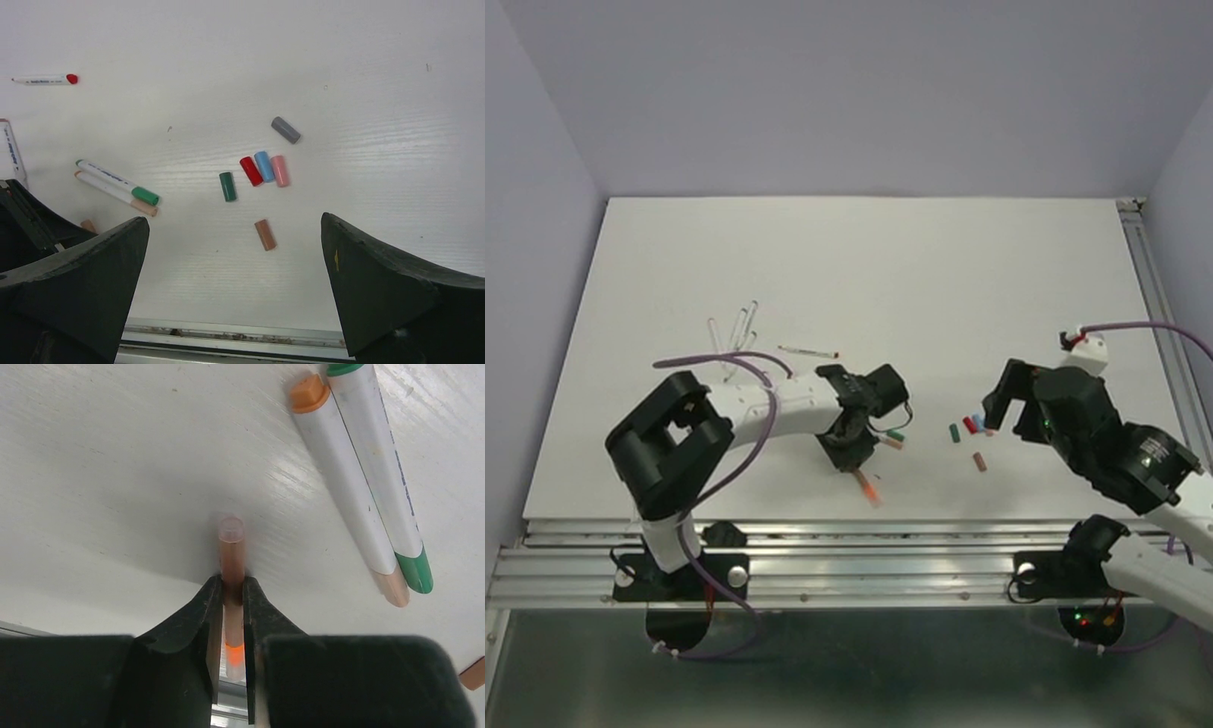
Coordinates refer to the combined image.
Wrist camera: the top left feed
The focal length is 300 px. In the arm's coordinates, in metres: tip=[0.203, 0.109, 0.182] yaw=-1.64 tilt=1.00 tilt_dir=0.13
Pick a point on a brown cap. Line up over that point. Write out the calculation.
Brown cap: at (264, 234)
Where the gripper would land: (287, 217)
Gap right in the image: about -0.023 m
Gap up in the image: about -0.017 m
Image right, in the arm's axes = (cos(yaw), sin(yaw)) = (cos(-1.64), sin(-1.64)) = (-0.069, -0.998)
Image up, in the arm's axes = (-sin(yaw), cos(yaw)) = (0.998, -0.069)
Move = gap right * image right + gap up * image up = -0.023 * (-0.069, -0.998) + (-0.017) * (0.998, -0.069) = (-0.015, 0.024) m
New position = tip + move = (0.203, 0.109) + (-0.015, 0.024) = (0.188, 0.133) m
Distance to move = sqrt((-0.015)^2 + 0.024^2) = 0.028 m
Lined up before the move (within 0.02 m)? 0.028 >= 0.02, so no
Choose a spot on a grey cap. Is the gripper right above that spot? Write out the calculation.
Grey cap: at (286, 129)
Where the gripper would land: (287, 217)
Gap right in the image: about 0.003 m
Gap up in the image: about 0.087 m
Image right, in the arm's axes = (cos(yaw), sin(yaw)) = (cos(-1.64), sin(-1.64)) = (-0.069, -0.998)
Image up, in the arm's axes = (-sin(yaw), cos(yaw)) = (0.998, -0.069)
Move = gap right * image right + gap up * image up = 0.003 * (-0.069, -0.998) + 0.087 * (0.998, -0.069) = (0.087, -0.009) m
New position = tip + move = (0.203, 0.109) + (0.087, -0.009) = (0.290, 0.100) m
Distance to move = sqrt(0.087^2 + (-0.009)^2) = 0.087 m
Lined up (within 0.02 m)? 0.087 >= 0.02, so no
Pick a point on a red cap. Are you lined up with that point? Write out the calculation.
Red cap: at (250, 171)
Where the gripper would land: (287, 217)
Gap right in the image: about -0.035 m
Gap up in the image: about 0.048 m
Image right, in the arm's axes = (cos(yaw), sin(yaw)) = (cos(-1.64), sin(-1.64)) = (-0.069, -0.998)
Image up, in the arm's axes = (-sin(yaw), cos(yaw)) = (0.998, -0.069)
Move = gap right * image right + gap up * image up = -0.035 * (-0.069, -0.998) + 0.048 * (0.998, -0.069) = (0.050, 0.032) m
New position = tip + move = (0.203, 0.109) + (0.050, 0.032) = (0.253, 0.141) m
Distance to move = sqrt(0.050^2 + 0.032^2) = 0.059 m
Lined up (within 0.02 m)? 0.059 >= 0.02, so no
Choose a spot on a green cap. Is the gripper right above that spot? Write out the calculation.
Green cap: at (228, 187)
Where the gripper would land: (287, 217)
Gap right in the image: about -0.059 m
Gap up in the image: about 0.032 m
Image right, in the arm's axes = (cos(yaw), sin(yaw)) = (cos(-1.64), sin(-1.64)) = (-0.069, -0.998)
Image up, in the arm's axes = (-sin(yaw), cos(yaw)) = (0.998, -0.069)
Move = gap right * image right + gap up * image up = -0.059 * (-0.069, -0.998) + 0.032 * (0.998, -0.069) = (0.036, 0.057) m
New position = tip + move = (0.203, 0.109) + (0.036, 0.057) = (0.239, 0.166) m
Distance to move = sqrt(0.036^2 + 0.057^2) = 0.067 m
Lined up (within 0.02 m)? 0.067 >= 0.02, so no
